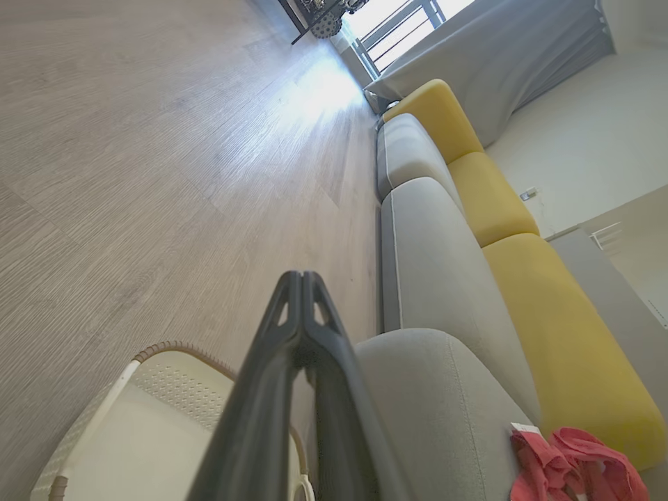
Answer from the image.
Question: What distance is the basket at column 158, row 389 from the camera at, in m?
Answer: 0.43m.

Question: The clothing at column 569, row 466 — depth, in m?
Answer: 0.53m.

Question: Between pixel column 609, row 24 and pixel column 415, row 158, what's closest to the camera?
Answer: Pixel column 415, row 158.

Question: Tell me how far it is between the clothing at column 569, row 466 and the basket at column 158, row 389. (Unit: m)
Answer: 0.61m.

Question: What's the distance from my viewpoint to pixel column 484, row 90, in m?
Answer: 3.28m.

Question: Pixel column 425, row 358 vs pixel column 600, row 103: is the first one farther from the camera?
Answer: No.

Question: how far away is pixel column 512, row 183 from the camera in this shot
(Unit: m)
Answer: 2.80m.

